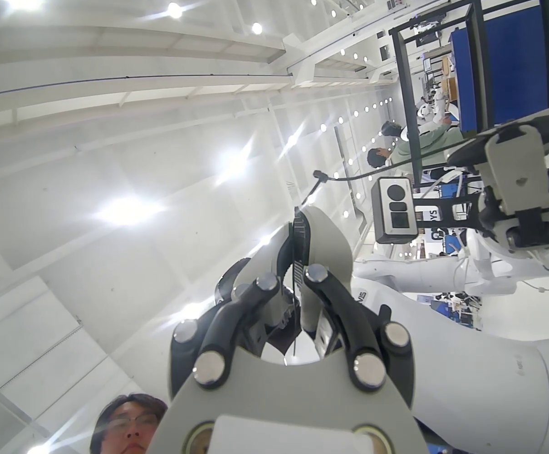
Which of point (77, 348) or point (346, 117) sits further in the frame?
point (346, 117)

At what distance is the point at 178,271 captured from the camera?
3885 millimetres

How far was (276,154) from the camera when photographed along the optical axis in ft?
16.651

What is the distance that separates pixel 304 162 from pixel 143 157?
369.2 centimetres

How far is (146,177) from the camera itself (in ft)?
11.958

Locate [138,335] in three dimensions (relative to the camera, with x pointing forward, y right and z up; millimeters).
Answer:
(3471, -2160, -1726)

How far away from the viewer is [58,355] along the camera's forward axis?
2739 millimetres

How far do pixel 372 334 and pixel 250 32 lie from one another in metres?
5.915

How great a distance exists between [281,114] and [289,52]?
59.14 inches

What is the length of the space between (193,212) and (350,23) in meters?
5.529

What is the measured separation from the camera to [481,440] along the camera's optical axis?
11.30 inches

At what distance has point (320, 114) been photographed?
20.276ft

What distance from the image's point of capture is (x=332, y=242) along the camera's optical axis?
10.4 cm

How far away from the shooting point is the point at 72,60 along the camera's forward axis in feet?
9.196

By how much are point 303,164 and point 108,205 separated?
425.0 centimetres

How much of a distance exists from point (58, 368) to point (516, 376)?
14.318ft

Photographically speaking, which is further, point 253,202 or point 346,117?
point 346,117

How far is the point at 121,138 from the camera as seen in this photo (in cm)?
341.5

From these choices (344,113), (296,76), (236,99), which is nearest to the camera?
(236,99)

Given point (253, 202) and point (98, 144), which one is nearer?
point (98, 144)

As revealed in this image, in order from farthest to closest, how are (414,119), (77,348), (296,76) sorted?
(296,76) → (77,348) → (414,119)

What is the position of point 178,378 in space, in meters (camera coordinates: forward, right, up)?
(0.064, -0.028, -0.044)

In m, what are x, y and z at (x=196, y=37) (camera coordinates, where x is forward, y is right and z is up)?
(3.585, -1.358, 3.306)
